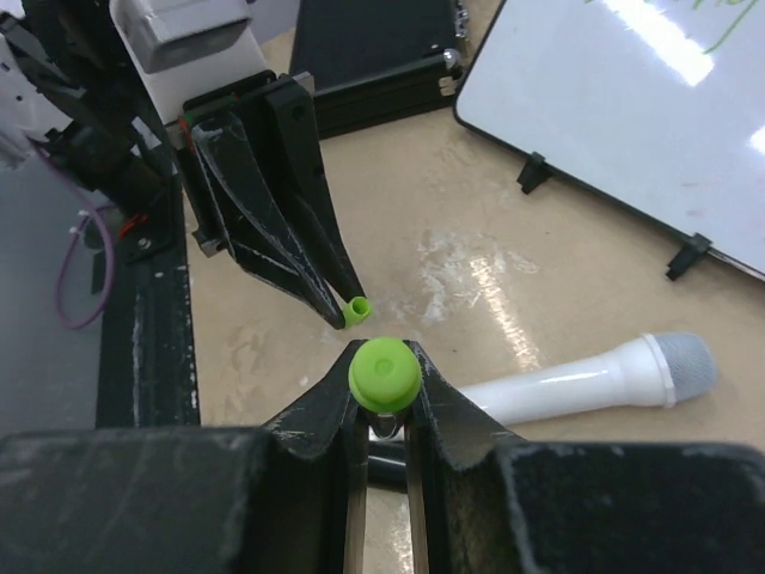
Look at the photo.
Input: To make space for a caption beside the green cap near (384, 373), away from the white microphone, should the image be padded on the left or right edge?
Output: left
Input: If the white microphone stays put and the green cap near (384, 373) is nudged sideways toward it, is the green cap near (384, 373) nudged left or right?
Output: right
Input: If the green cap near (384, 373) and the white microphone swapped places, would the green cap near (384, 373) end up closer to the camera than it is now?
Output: no
